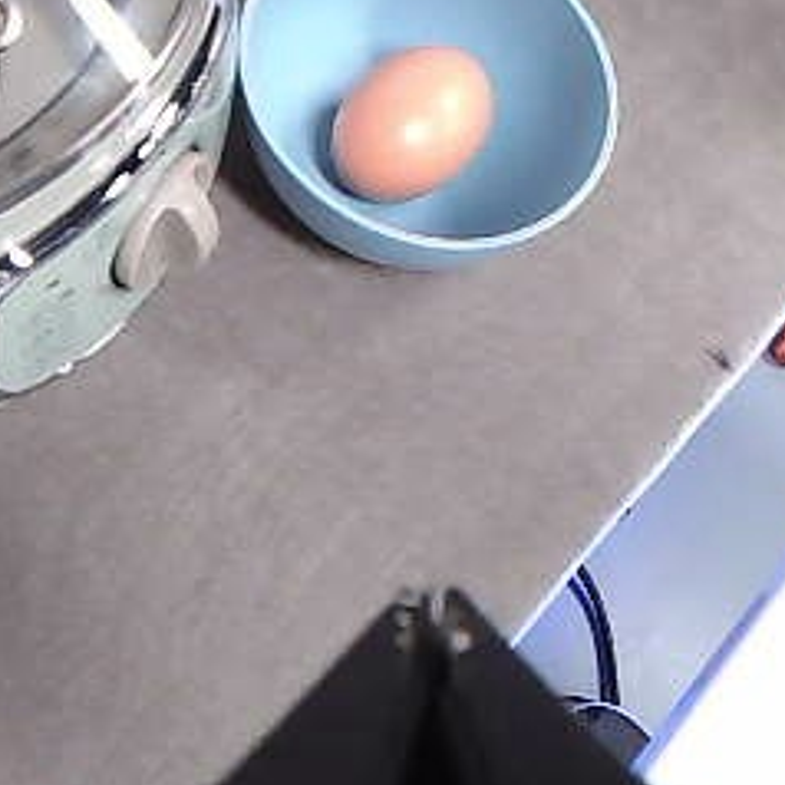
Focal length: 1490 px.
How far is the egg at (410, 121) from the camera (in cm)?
47.5
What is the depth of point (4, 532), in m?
0.425
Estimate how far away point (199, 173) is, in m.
0.386
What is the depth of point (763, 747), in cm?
44.9
